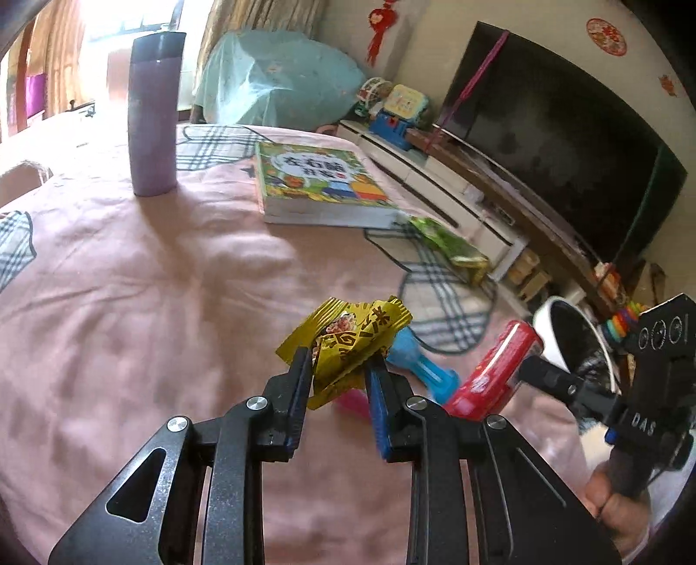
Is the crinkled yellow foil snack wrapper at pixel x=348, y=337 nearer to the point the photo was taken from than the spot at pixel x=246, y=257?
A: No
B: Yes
B: Yes
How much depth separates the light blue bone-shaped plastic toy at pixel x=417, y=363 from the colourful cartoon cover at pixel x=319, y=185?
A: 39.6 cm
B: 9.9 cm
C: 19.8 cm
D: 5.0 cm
B: 9.9 cm
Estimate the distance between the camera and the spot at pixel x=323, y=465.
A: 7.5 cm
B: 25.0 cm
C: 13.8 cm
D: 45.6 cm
C: 13.8 cm
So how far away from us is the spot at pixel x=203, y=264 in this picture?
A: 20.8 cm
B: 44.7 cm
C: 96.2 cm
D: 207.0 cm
A: 20.8 cm
